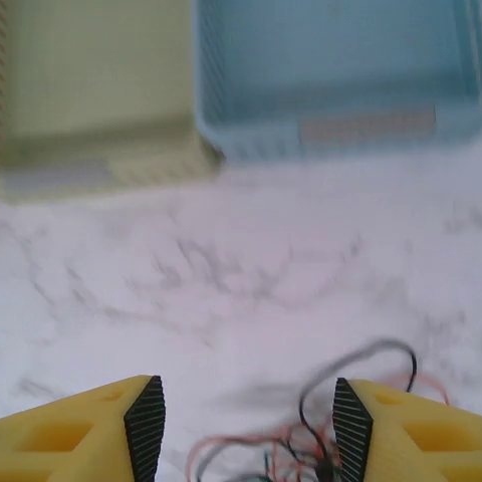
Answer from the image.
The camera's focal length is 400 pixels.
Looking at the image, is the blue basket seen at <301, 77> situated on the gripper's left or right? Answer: Right
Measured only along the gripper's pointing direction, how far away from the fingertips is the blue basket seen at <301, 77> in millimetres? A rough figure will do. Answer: 291 millimeters
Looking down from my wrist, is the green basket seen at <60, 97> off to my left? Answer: Yes
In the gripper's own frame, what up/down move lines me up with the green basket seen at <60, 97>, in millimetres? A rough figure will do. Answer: Up 35 millimeters
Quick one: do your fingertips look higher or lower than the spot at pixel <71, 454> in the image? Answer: Higher
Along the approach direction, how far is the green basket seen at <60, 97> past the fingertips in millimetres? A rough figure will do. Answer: 319 millimeters
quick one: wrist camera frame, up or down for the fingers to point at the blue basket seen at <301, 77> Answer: Up
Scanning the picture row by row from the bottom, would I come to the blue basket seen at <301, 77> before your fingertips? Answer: No
